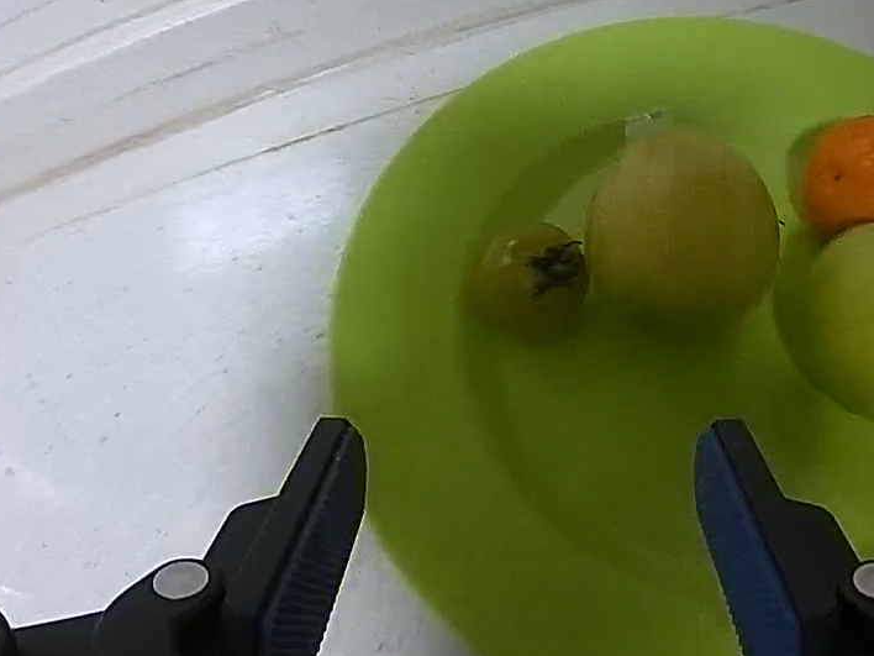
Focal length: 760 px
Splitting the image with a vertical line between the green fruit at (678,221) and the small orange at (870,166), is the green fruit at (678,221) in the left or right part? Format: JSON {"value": "left"}
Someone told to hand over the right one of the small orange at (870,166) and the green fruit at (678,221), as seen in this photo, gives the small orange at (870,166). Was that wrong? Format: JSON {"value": "no"}
